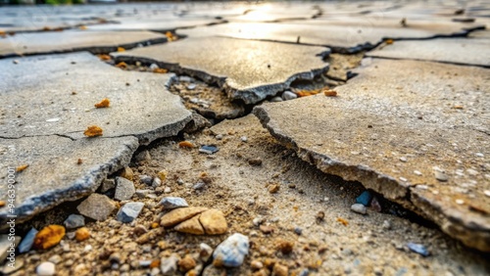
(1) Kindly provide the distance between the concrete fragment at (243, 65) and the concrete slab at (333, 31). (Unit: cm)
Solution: 51.4
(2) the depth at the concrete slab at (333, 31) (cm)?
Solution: 122.0
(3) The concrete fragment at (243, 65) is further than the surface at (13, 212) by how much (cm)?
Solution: 36.7
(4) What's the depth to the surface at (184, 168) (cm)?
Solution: 54.7
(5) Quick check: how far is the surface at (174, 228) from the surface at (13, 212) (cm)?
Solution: 15.9
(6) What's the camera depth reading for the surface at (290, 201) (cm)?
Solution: 48.9
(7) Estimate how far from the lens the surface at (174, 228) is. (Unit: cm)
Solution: 45.0
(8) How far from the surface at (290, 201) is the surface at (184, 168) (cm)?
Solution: 14.2
